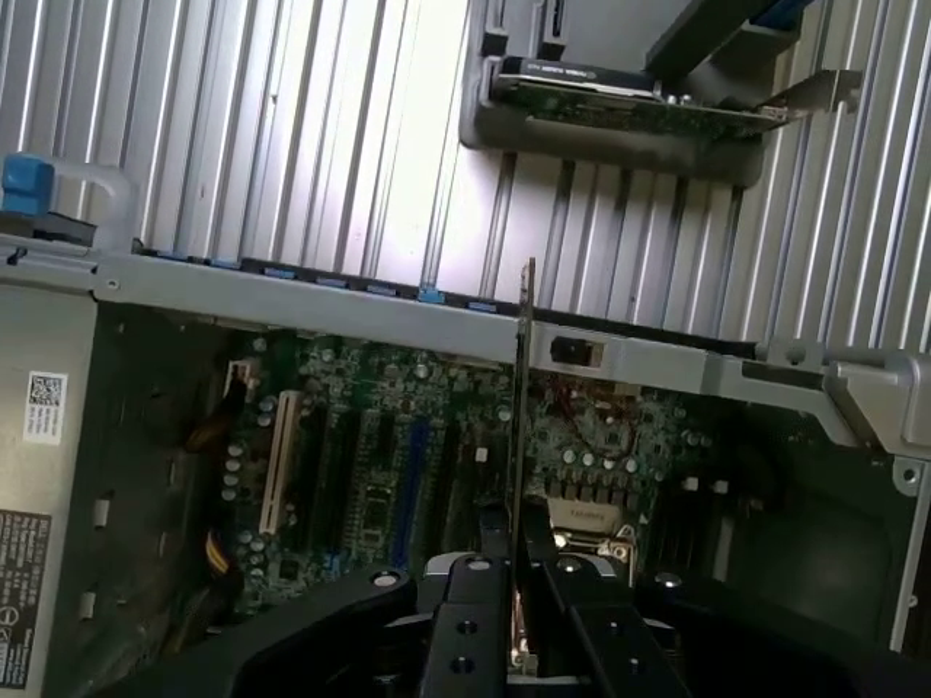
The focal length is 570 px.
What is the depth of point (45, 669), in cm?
21.1
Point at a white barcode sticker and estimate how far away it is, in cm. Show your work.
Location: (44, 422)
Edge pixels: (41, 442), (48, 373)
Size in pixels = √((48 − 41)² + (442 − 373)²) = 69 px
Actual size ≈ 2.5 cm
Distance from the camera = focal length × actual size / size in pixels = 570 × 2.5 / 69 = 20.7 cm
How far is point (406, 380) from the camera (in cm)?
36.1
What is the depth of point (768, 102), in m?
0.32
